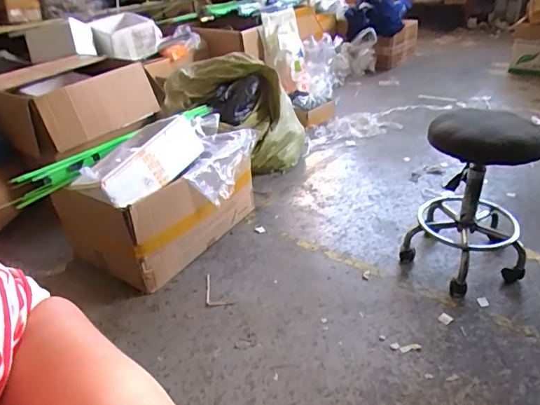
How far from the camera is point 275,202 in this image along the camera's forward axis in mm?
1931

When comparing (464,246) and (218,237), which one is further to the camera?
(218,237)

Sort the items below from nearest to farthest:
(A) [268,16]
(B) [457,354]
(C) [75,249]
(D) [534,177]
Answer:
(B) [457,354], (C) [75,249], (D) [534,177], (A) [268,16]

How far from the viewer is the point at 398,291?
4.738ft

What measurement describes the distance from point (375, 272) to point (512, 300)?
42.3 cm

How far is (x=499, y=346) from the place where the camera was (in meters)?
1.241

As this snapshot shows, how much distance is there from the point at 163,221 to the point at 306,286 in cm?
51.2

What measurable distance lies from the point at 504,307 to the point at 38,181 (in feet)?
4.915

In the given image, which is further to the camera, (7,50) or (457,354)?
(7,50)

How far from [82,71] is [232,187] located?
0.833 metres

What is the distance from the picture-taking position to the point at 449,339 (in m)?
1.273

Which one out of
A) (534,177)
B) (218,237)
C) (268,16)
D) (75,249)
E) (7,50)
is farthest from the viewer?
(268,16)

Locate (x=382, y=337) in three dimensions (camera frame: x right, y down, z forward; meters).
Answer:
(0.326, 0.390, 1.295)

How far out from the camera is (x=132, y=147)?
1437mm

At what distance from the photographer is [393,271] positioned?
1527 mm

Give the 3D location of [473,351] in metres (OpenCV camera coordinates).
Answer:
(0.562, 0.411, 1.235)

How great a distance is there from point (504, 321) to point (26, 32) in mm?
2274

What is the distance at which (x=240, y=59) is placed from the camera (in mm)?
2117

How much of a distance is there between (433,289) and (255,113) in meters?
1.079

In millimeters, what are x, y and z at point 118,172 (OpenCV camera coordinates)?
(-451, -88, 1325)

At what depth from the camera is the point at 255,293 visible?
1.487 metres

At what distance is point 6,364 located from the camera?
0.843ft

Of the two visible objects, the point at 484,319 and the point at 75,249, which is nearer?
the point at 484,319
